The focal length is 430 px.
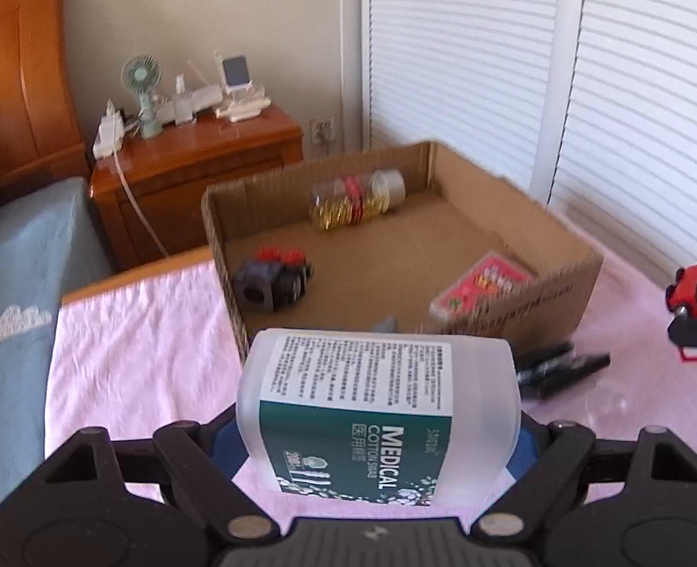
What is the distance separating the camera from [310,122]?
1319 millimetres

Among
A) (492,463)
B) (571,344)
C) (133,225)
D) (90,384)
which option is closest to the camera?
(492,463)

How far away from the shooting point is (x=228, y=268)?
0.381 meters

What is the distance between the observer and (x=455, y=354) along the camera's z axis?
0.108m

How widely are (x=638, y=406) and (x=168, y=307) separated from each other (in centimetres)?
40.2

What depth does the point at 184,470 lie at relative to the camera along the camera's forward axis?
0.075 m

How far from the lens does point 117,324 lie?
35.1 centimetres

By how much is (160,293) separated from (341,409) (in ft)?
1.095

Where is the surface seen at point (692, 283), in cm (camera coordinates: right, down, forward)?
(21.0, -0.2, 20.0)

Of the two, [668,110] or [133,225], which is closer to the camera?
[668,110]

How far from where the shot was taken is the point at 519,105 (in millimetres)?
722

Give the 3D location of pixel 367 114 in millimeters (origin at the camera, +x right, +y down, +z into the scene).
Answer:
(56, -553, 1321)

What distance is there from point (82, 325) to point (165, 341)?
4.14 inches

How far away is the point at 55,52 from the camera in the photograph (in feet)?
2.299

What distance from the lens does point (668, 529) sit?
0.146 feet

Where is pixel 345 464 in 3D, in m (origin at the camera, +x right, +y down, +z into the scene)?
(-0.001, 0.048, 0.106)

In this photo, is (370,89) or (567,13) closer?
(567,13)

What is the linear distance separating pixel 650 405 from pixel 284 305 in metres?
0.299

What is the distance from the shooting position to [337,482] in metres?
0.110

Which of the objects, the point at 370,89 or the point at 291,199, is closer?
the point at 291,199

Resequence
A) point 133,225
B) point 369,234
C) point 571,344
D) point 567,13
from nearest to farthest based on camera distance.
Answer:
point 571,344 < point 369,234 < point 567,13 < point 133,225

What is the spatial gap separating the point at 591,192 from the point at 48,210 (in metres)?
1.037

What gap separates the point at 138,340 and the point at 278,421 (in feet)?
0.933
